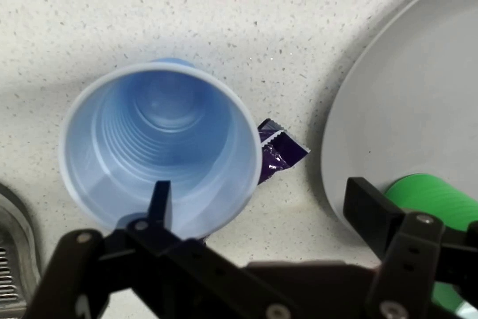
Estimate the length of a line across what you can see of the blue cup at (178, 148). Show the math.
Physical size ≈ 8.8 cm
Edge pixels: (60, 137), (261, 156)
Apparent size = √((261 − 60)² + (156 − 137)²) = 202 px
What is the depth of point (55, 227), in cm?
31.1
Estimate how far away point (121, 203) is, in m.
0.18
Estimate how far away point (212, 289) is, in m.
0.08
